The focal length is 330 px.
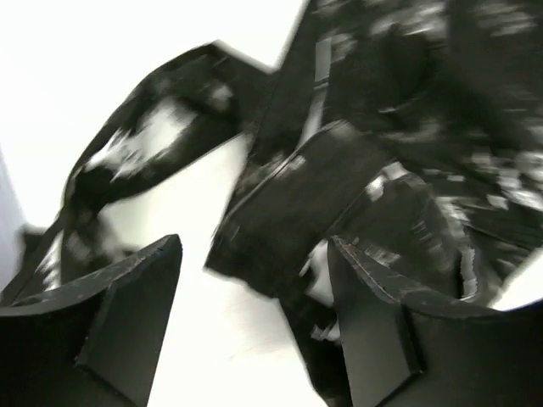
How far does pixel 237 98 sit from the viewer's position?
302mm

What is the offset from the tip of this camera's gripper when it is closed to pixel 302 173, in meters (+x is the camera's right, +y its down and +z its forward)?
(0.024, -0.033, 0.017)

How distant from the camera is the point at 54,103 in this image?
1.115 feet

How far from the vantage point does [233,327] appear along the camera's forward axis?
0.32 metres

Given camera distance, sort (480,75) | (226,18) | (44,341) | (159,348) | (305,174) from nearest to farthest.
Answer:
1. (44,341)
2. (159,348)
3. (305,174)
4. (480,75)
5. (226,18)

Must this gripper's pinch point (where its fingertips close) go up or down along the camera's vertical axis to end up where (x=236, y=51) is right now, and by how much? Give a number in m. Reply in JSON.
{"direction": "up", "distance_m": 0.165}

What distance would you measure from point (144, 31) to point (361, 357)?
0.35 meters

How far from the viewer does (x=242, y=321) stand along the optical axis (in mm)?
314

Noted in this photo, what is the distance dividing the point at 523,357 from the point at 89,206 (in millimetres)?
350

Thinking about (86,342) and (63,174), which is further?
(63,174)

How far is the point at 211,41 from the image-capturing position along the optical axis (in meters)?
0.32

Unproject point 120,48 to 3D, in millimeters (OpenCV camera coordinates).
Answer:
(-146, -159, 333)

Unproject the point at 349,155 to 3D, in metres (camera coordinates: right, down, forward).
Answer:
(0.043, -0.026, 0.168)

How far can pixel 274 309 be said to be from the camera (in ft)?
1.02

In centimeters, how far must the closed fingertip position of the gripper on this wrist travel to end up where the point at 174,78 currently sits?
22.4

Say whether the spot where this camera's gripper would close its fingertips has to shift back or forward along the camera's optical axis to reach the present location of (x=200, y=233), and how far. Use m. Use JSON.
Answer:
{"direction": "forward", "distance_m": 0.170}

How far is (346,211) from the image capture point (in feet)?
0.53

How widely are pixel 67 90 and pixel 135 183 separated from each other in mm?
124

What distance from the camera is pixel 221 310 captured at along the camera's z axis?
31.7 cm

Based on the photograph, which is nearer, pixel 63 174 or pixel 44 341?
pixel 44 341

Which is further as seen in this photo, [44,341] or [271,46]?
[271,46]

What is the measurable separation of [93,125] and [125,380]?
30.4 cm

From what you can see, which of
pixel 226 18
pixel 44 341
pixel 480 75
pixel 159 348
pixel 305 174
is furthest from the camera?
pixel 226 18

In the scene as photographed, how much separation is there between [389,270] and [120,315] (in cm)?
7.8

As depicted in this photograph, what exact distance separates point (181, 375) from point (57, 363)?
0.29 m

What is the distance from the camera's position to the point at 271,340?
310mm

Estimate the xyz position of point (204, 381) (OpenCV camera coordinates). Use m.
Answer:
(-0.058, 0.169, 0.318)
